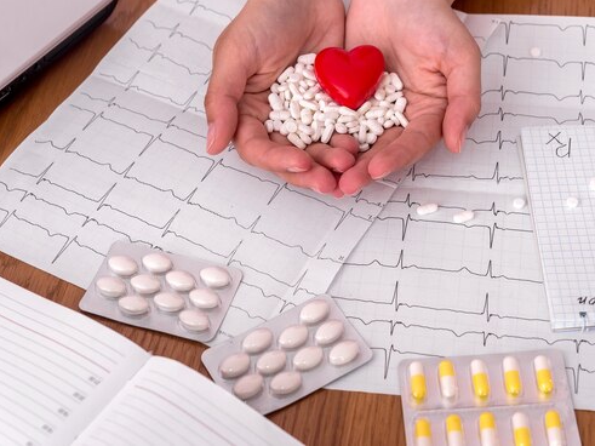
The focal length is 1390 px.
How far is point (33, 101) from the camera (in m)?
0.99
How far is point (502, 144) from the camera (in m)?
0.96
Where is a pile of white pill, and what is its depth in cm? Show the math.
Location: (326, 114)
Edges: (270, 104), (404, 114)
Apparent size = √((404 − 270)² + (114 − 104)²) = 134 px
Real size ≈ 9.1 cm
Distance from the camera = focal length × real size / apparent size = 1390 × 9.1 / 134 = 94.4 cm
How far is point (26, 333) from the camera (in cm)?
83.3
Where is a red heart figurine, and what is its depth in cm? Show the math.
Location: (349, 73)
Edges: (315, 75), (382, 72)
Apparent size = √((382 − 315)² + (75 − 72)²) = 67 px
Real size ≈ 4.6 cm
Distance from the camera = focal length × real size / apparent size = 1390 × 4.6 / 67 = 95.4 cm
